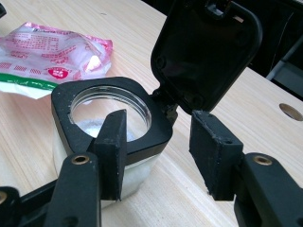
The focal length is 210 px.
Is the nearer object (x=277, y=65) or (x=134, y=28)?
(x=134, y=28)

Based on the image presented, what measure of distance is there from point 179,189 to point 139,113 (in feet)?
0.320

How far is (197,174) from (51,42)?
24.3 cm

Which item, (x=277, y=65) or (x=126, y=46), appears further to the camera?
(x=277, y=65)

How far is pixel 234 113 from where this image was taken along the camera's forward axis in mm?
349

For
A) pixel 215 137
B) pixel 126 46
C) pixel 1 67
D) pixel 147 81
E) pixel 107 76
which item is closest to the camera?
pixel 215 137

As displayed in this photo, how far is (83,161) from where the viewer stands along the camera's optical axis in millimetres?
68

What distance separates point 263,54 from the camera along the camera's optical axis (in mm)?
1712

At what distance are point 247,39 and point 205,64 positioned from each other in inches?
1.16

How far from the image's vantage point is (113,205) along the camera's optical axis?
0.179 m

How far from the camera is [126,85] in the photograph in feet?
0.560

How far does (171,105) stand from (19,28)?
26.4cm

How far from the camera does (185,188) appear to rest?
0.215 metres

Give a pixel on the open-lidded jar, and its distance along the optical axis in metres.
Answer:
(141, 146), 0.130 metres

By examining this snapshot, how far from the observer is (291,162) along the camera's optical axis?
302mm

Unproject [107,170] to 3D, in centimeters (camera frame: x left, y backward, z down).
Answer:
(1.6, -7.4, 2.1)

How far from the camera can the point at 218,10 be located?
12.7 centimetres

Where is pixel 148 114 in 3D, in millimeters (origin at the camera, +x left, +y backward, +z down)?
(3, -157, 1)
